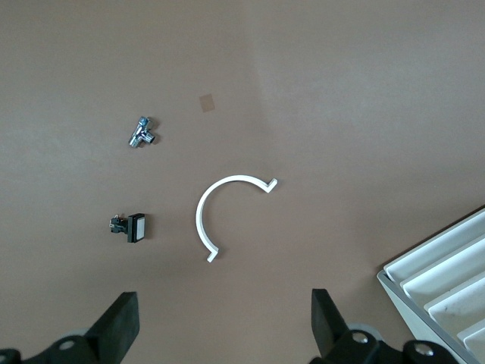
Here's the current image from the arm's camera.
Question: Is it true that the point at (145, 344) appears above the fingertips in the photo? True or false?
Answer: False.

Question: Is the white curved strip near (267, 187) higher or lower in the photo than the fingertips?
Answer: In the photo, the white curved strip near (267, 187) appears higher than the fingertips.

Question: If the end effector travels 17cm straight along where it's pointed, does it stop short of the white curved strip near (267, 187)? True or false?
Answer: true

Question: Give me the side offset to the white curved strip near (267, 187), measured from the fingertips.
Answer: That's 2.0in to the right.

